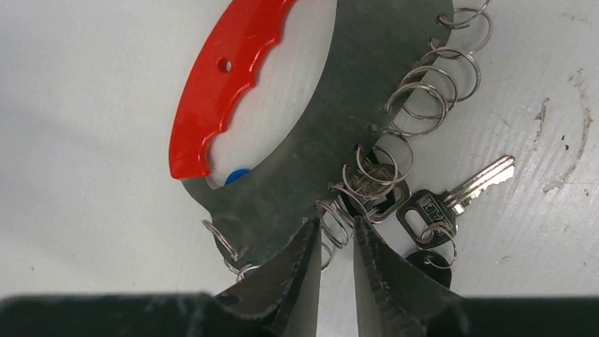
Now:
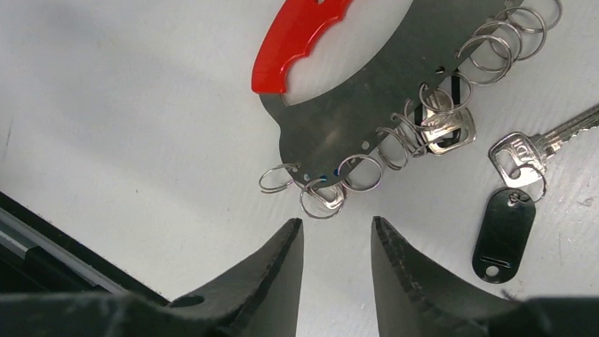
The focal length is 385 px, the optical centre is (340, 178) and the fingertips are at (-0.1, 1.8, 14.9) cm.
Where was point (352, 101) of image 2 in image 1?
[283, 175]
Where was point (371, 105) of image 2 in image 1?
[303, 177]
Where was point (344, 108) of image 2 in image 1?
[275, 184]
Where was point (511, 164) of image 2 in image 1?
[421, 224]
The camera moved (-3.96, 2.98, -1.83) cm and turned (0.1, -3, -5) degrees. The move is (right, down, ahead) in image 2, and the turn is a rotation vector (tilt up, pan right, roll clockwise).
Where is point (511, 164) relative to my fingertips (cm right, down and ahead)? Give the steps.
Match in image 1: (421, 224)
Lens distortion: small
With the camera's turn undone = (421, 224) rotated by (-0.1, 3, 5) degrees = (438, 233)
Disparity in x = 438 - 511 = -73 px
Pixels from centre = 438 - 340 = 98 px
Depth = (focal length × move right - pixels from centre × move ahead) / disparity = (385 × (-3.96) - 98 × (-1.83)) / (-73) = (-1524.6 - (-179.34)) / (-73) = -1345.26 / (-73) = 18.4 cm
Right of the camera = (x - centre x) × depth / focal length = (511 - 340) × 18.4 / 385 = 8.2 cm
Down from the camera = (y - centre y) × depth / focal length = (164 - 178) × 18.4 / 385 = -0.7 cm
From the fingertips = (right, down, depth) - fingertips = (8.2, -0.7, 18.4) - (-0.1, 1.8, 14.9) = (8.3, -2.5, 3.5) cm
Would closing now pinch that exact spot? no
